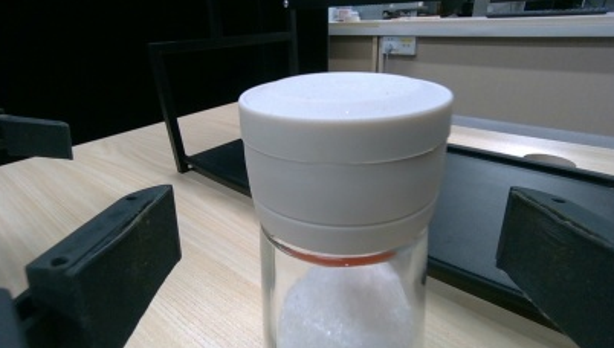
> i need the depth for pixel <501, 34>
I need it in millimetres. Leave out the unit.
1293
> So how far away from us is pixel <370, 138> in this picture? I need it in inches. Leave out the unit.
2.7
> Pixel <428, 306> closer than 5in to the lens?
No
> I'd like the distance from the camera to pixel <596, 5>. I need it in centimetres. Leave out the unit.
146.2
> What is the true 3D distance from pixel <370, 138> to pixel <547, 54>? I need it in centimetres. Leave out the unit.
153.9
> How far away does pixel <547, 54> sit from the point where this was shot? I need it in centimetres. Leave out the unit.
123.9
